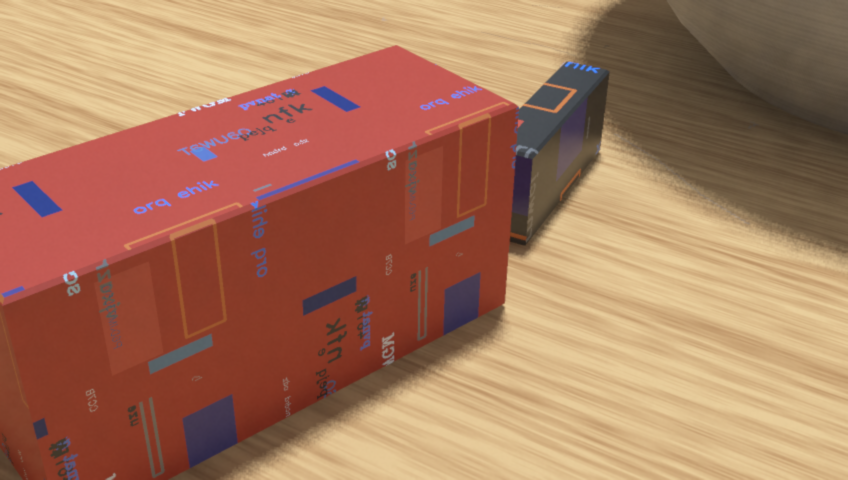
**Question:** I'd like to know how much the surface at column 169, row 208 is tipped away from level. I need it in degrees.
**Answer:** 0

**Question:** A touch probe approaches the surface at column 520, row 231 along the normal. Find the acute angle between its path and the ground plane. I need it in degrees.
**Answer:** 0

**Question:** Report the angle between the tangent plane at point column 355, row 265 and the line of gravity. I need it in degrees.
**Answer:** 0

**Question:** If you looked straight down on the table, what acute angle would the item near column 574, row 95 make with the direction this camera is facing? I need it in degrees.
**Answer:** 26

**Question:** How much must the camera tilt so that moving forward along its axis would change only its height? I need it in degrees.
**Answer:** 57

